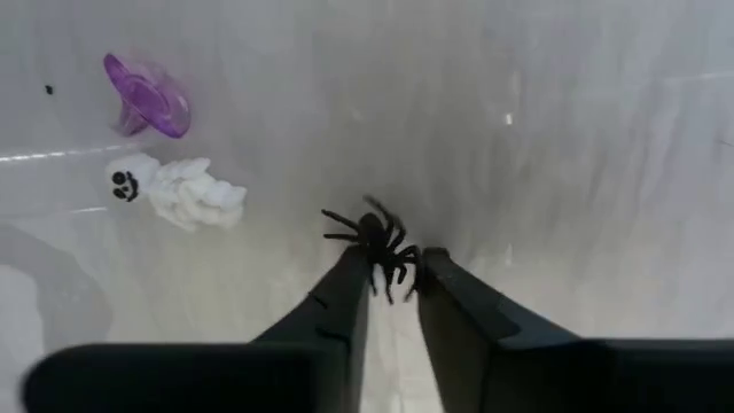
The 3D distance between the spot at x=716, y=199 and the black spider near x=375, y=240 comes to 7 centimetres.
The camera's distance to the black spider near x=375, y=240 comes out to 9 centimetres.
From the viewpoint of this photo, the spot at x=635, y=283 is 8 centimetres away.
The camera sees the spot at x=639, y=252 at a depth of 8 centimetres.
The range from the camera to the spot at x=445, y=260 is 9 centimetres.
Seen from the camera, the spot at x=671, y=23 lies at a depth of 7 centimetres.
